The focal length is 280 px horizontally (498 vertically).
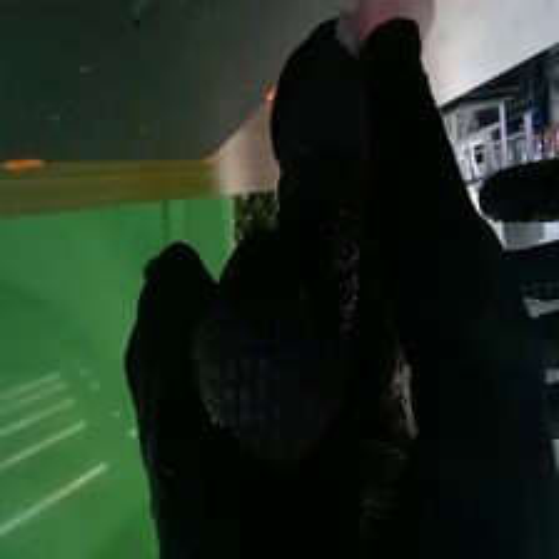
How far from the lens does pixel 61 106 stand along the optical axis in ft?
0.537

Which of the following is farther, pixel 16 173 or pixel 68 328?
pixel 68 328

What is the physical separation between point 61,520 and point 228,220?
963mm

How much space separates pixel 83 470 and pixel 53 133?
3.662ft

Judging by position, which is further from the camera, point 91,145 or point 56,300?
point 56,300

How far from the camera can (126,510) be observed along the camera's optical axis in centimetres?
111.0

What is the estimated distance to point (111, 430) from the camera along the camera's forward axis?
3.568 feet

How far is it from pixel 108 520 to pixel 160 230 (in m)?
0.679

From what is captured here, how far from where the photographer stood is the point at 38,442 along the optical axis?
0.942 m

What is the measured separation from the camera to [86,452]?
1.032 meters

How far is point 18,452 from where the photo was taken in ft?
2.986

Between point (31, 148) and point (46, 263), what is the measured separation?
1006mm

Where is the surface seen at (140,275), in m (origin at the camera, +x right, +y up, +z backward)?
(-0.597, 0.004, -1.188)

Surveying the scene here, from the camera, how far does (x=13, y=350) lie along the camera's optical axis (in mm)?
902

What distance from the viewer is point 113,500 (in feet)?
3.553

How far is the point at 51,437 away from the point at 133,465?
0.929 feet

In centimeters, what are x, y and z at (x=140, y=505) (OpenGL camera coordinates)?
(-57.7, -52.4, -114.4)

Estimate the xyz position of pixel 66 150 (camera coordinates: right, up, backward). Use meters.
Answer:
(-0.159, 0.052, -0.206)

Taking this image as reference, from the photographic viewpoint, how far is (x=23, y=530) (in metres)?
0.918

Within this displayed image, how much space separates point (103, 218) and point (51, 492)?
1.875ft
